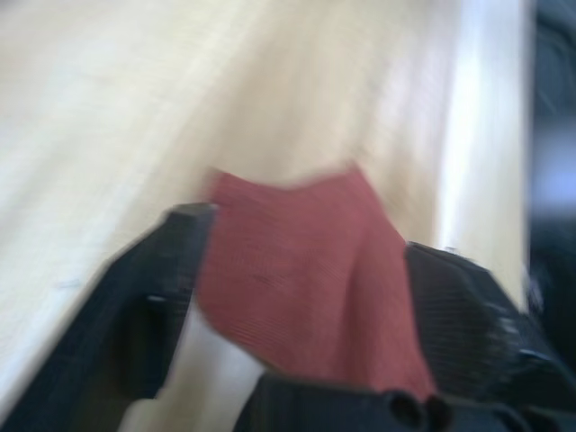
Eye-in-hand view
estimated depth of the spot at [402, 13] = 0.265m
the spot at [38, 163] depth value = 0.163m
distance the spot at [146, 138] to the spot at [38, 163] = 0.050m
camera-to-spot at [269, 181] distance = 0.183m
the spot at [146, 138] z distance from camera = 0.179m
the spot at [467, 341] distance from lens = 0.069m
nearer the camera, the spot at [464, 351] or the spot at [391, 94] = the spot at [464, 351]
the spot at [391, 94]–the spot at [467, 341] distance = 0.194m
